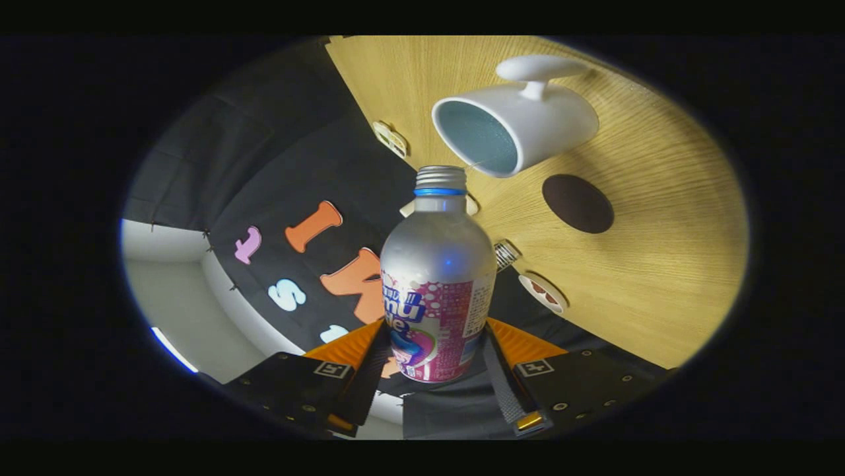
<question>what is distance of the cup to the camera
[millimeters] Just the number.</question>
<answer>70</answer>
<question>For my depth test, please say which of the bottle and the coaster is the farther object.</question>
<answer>coaster</answer>
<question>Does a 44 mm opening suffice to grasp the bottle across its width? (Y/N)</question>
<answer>N</answer>
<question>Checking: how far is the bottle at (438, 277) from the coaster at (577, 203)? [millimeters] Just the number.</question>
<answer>176</answer>
